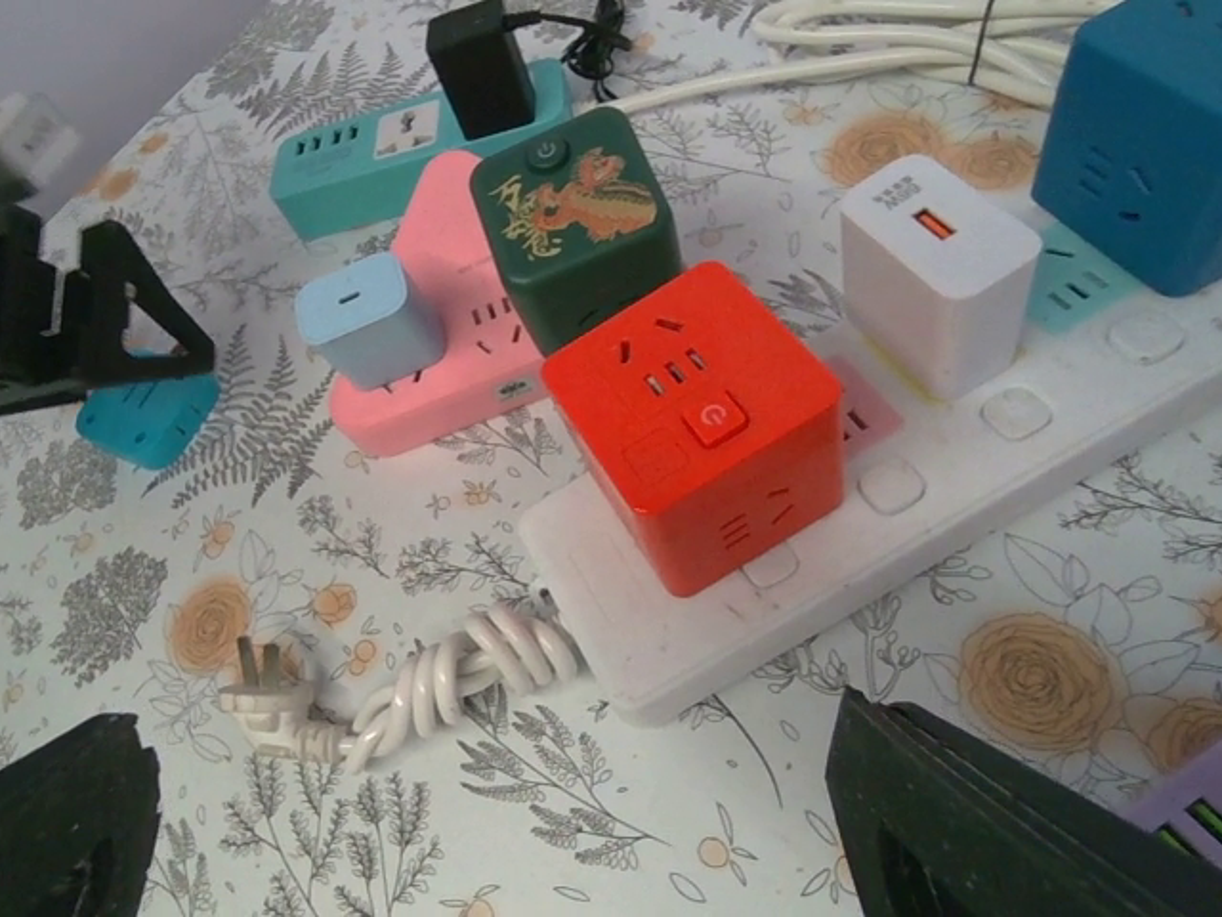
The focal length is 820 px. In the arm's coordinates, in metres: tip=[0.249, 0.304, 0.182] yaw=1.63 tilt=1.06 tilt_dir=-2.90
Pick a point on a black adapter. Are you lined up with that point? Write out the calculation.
Black adapter: pixel (474, 52)
Going straight down, the gripper lands at: (701, 905)
Offset right in the picture ~ -0.044 m
Offset up in the picture ~ 0.312 m
Picture right, in the arm's axes = (cos(yaw), sin(yaw)) = (cos(1.63), sin(1.63)) = (-0.059, 0.998)
Picture up, in the arm's axes = (-sin(yaw), cos(yaw)) = (-0.998, -0.059)
Move = offset right * picture right + offset up * picture up = -0.044 * (-0.059, 0.998) + 0.312 * (-0.998, -0.059) = (-0.309, -0.062) m
Goal = tip + move = (0.249, 0.304) + (-0.309, -0.062) = (-0.060, 0.242) m
Length of the move = sqrt((-0.309)**2 + (-0.062)**2) = 0.315 m
Lined up (within 0.02 m)? 0.315 >= 0.02, so no
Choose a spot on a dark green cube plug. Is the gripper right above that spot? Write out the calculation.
Dark green cube plug: pixel (569, 199)
Going straight down, the gripper lands at: (701, 905)
Offset right in the picture ~ -0.004 m
Offset up in the picture ~ 0.189 m
Picture right, in the arm's axes = (cos(yaw), sin(yaw)) = (cos(1.63), sin(1.63)) = (-0.059, 0.998)
Picture up, in the arm's axes = (-sin(yaw), cos(yaw)) = (-0.998, -0.059)
Move = offset right * picture right + offset up * picture up = -0.004 * (-0.059, 0.998) + 0.189 * (-0.998, -0.059) = (-0.188, -0.015) m
Goal = tip + move = (0.249, 0.304) + (-0.188, -0.015) = (0.061, 0.289) m
Length of the move = sqrt((-0.188)**2 + (-0.015)**2) = 0.189 m
Lined up (within 0.02 m)? 0.189 >= 0.02, so no
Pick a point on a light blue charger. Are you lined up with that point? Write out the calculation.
Light blue charger: pixel (373, 329)
Going straight down, the gripper lands at: (701, 905)
Offset right in the picture ~ -0.083 m
Offset up in the picture ~ 0.176 m
Picture right, in the arm's axes = (cos(yaw), sin(yaw)) = (cos(1.63), sin(1.63)) = (-0.059, 0.998)
Picture up, in the arm's axes = (-sin(yaw), cos(yaw)) = (-0.998, -0.059)
Move = offset right * picture right + offset up * picture up = -0.083 * (-0.059, 0.998) + 0.176 * (-0.998, -0.059) = (-0.171, -0.093) m
Goal = tip + move = (0.249, 0.304) + (-0.171, -0.093) = (0.078, 0.211) m
Length of the move = sqrt((-0.171)**2 + (-0.093)**2) = 0.195 m
Lined up (within 0.02 m)? 0.195 >= 0.02, so no
